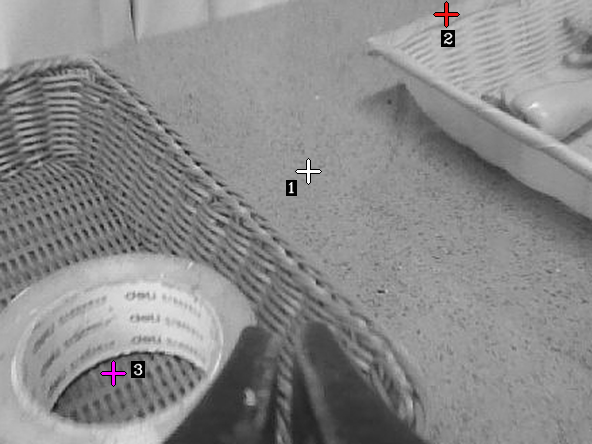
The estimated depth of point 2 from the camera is 505 mm.
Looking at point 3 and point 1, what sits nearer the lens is point 3.
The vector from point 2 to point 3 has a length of 342 mm.
